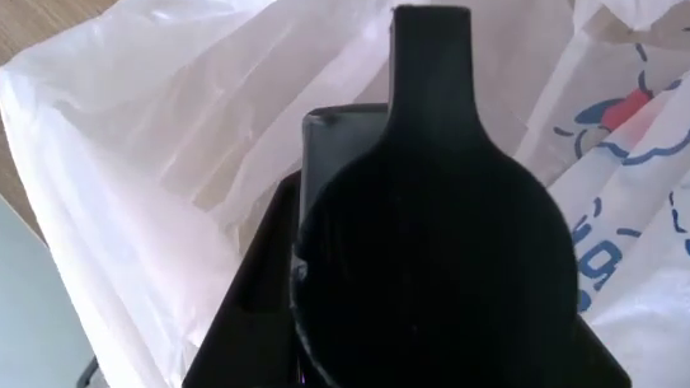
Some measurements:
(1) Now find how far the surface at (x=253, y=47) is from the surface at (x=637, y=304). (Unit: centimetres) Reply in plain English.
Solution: My estimate is 18.2 cm.
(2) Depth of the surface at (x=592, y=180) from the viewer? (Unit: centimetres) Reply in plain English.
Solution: Close to 17.3 cm.
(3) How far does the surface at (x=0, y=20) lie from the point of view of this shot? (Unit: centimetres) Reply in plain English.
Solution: It's 29.5 cm away.
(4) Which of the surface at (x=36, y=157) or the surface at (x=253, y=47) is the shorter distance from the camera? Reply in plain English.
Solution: It's the surface at (x=36, y=157).
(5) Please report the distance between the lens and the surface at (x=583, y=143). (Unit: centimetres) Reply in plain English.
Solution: Maybe 18.9 cm.
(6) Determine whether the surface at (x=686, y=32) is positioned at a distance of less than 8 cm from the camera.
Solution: nope
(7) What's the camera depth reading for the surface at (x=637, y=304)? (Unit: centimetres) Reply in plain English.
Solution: The depth is 11.4 cm.
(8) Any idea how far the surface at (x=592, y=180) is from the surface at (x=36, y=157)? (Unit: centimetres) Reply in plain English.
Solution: About 21.7 cm apart.
